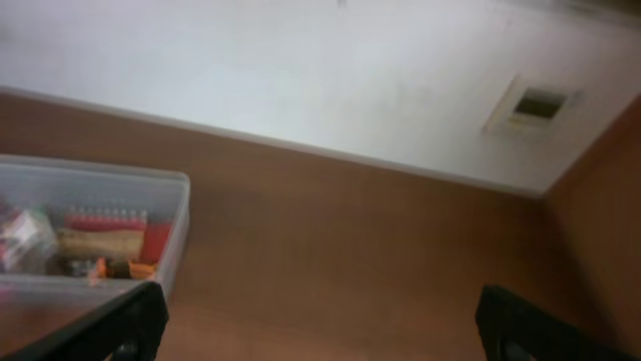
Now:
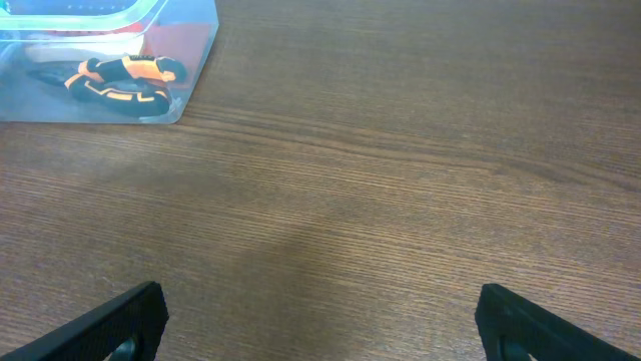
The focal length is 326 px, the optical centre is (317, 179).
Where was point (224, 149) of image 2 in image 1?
[191, 328]
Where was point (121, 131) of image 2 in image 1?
hidden
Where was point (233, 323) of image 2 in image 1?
out of view
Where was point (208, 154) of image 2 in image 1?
[181, 332]
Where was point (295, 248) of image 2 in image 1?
out of view
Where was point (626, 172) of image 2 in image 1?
[408, 344]
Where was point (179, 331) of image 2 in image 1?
out of view
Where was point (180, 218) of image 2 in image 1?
out of view
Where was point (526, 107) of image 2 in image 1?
[368, 296]
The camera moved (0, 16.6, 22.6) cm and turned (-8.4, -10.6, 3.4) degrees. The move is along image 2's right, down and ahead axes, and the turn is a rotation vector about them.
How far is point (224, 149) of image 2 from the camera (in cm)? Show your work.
In image 1: (191, 328)
Lens distortion: small
Corrected for the turn = (191, 328) rotated by (8.4, 10.6, -3.4) degrees = (268, 273)
Shift in y = 273 - 149 = 124 px
Pixels from centre = 273 - 179 = 94 px
Depth = (focal length * move down - pixels from centre * move ahead) / shift = (326 * 16.6 - 94 * 22.6) / 124 = (5411.6 - 2124.4) / 124 = 3287.2 / 124 = 26.5 cm
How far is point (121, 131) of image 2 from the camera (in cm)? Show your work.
In image 1: hidden, so can't triangulate
Depth by eye ≈ 27.7 cm
